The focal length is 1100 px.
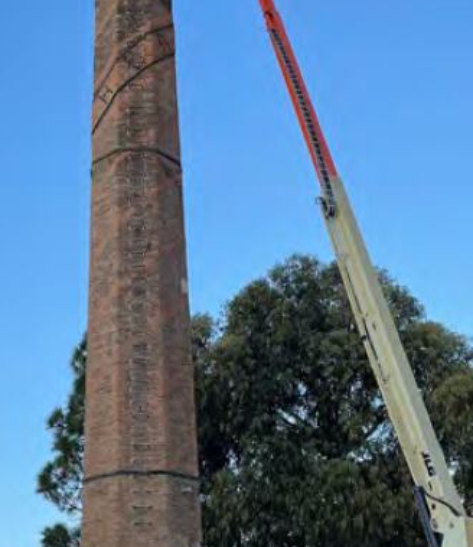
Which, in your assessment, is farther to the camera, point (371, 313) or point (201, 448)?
point (201, 448)

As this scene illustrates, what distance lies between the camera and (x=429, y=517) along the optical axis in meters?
14.3

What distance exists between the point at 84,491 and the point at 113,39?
8.74m

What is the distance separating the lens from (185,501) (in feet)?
59.1

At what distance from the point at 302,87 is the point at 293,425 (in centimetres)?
1588

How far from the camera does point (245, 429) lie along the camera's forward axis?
107 feet

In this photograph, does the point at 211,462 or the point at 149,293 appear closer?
the point at 149,293

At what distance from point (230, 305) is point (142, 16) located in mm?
14616

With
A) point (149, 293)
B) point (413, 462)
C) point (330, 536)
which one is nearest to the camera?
point (413, 462)

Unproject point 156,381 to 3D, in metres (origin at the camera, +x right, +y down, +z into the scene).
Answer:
(-1.35, 1.83, 18.46)

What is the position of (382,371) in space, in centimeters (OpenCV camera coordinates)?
(211, 142, 1591)

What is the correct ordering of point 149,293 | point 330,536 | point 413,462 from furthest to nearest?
point 330,536 > point 149,293 > point 413,462

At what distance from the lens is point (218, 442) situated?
108 feet

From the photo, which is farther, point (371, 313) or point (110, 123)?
point (110, 123)

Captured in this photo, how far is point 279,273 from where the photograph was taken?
1385 inches

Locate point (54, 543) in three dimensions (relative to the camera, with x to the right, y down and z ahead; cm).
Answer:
(-556, 822, 3276)

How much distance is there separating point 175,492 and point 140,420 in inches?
52.4

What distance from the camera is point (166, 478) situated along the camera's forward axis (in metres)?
17.8

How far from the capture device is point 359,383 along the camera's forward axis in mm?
32981

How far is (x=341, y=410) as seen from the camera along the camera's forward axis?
32.9 m

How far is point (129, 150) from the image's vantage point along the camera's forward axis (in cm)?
2022

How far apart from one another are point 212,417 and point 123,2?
48.8ft

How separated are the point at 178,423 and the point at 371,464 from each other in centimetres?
1389
